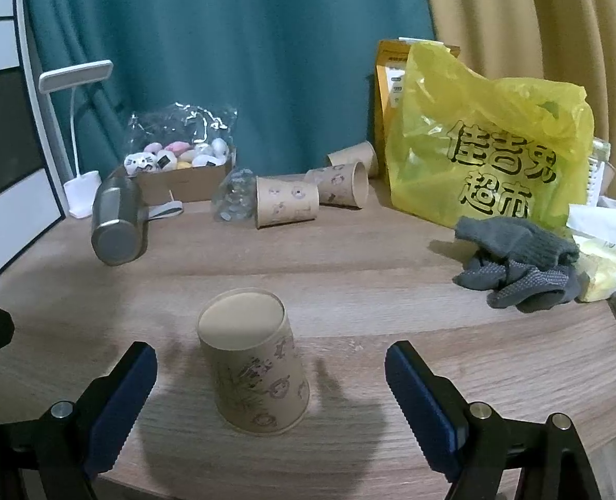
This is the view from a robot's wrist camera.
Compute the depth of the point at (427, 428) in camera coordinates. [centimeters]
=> 7.7 centimeters
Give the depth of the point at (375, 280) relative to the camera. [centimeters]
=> 32.6 centimeters
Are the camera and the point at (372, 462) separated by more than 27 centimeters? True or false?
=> false
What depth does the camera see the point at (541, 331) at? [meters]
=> 0.234 meters
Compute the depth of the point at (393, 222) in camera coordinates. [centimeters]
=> 43.3 centimeters
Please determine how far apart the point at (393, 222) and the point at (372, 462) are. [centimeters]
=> 32.6 centimeters
